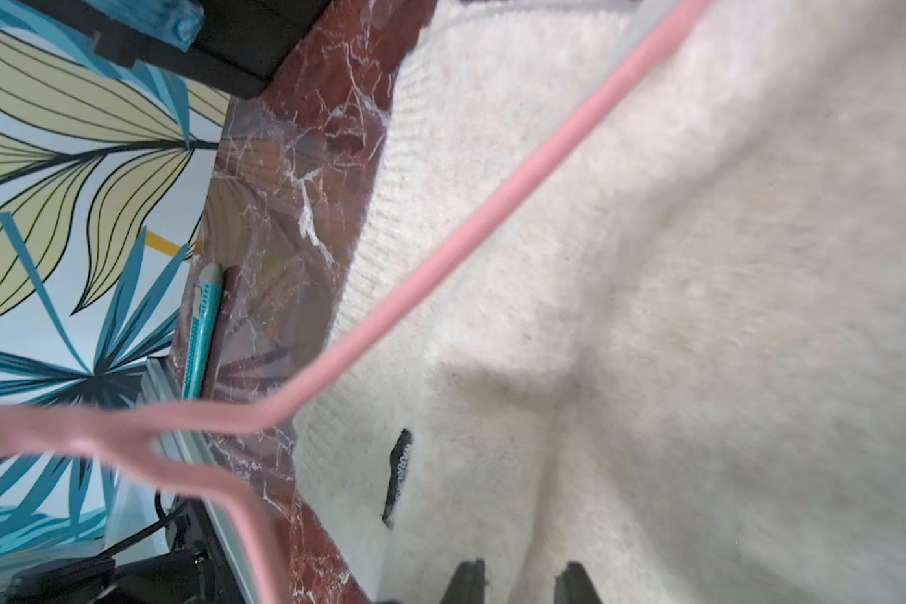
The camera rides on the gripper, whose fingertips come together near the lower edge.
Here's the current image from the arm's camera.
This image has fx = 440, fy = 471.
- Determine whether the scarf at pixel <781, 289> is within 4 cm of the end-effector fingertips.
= no
